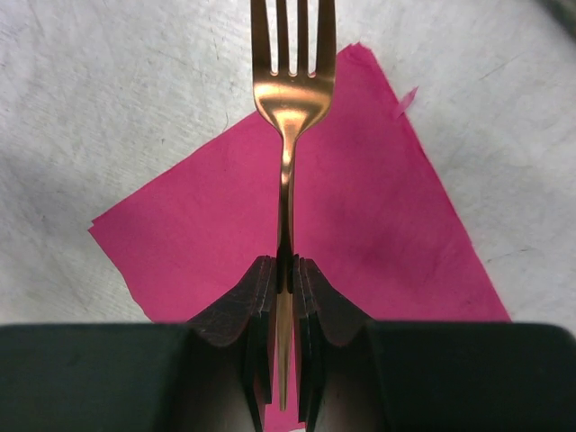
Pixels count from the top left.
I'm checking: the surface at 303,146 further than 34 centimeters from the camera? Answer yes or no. no
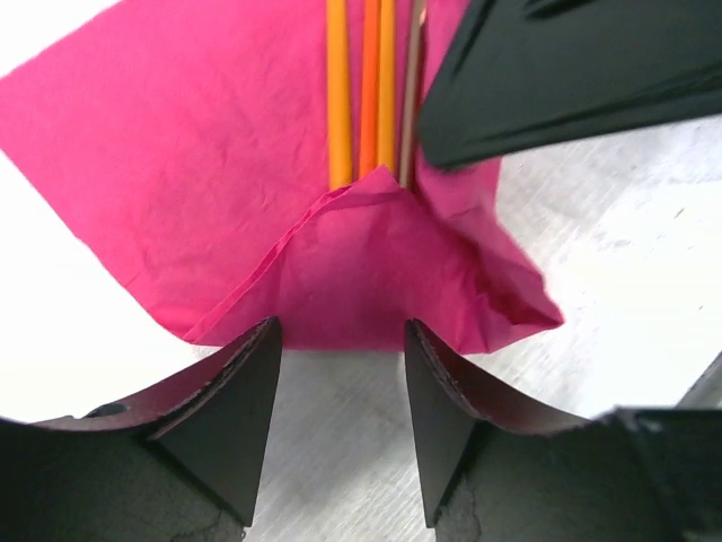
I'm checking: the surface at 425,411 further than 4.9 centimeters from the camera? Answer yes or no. yes
